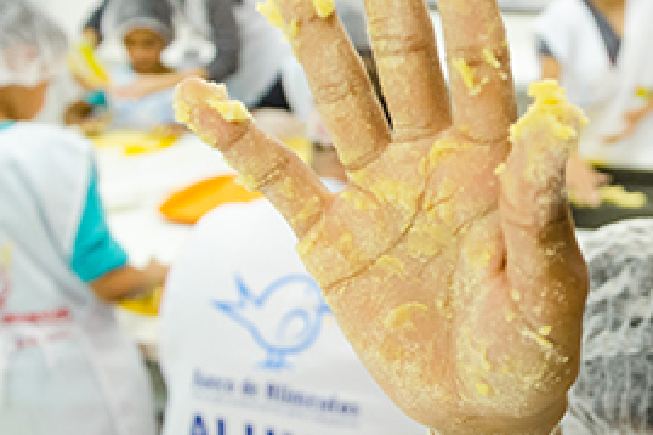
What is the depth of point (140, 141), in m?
2.901
